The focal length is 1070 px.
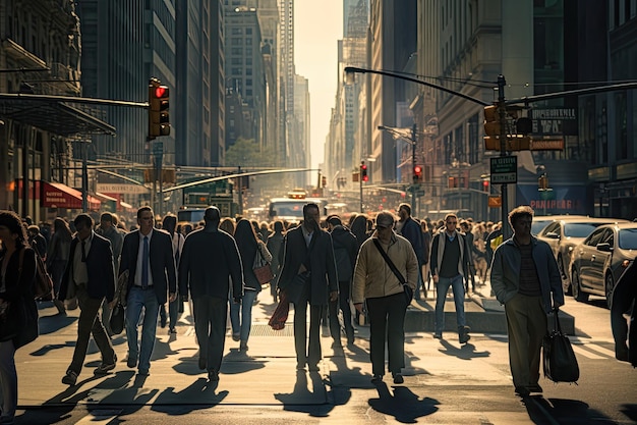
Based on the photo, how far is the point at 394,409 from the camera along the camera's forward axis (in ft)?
33.0

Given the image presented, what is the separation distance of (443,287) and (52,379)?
689 cm

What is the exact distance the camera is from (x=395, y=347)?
1191 cm

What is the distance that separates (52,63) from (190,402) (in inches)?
1596

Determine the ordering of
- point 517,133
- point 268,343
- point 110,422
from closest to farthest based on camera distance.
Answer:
point 110,422, point 268,343, point 517,133

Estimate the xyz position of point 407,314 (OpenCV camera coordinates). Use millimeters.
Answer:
(1569, 1793, 18812)

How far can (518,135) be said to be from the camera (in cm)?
2695

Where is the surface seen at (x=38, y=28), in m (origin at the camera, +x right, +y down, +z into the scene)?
(-12.54, -8.24, 47.75)

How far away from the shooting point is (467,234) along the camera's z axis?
28.9 meters

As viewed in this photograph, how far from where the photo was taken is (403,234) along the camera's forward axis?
19438 mm

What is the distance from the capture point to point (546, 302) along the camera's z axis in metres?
10.8

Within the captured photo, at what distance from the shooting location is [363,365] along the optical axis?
1366cm

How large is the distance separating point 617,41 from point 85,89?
34.6 metres

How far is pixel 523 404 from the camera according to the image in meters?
10.3

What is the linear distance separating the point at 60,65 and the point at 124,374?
38865 mm

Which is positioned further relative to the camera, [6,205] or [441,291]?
[6,205]

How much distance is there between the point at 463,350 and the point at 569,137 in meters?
57.1

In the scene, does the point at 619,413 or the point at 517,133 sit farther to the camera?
the point at 517,133

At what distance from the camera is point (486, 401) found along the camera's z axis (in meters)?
10.5

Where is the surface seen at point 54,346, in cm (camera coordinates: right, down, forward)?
(-390, 197, 1577)

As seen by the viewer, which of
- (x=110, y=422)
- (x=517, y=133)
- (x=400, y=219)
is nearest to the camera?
(x=110, y=422)

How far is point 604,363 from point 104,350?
6.32 metres

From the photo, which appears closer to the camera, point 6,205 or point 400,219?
point 400,219
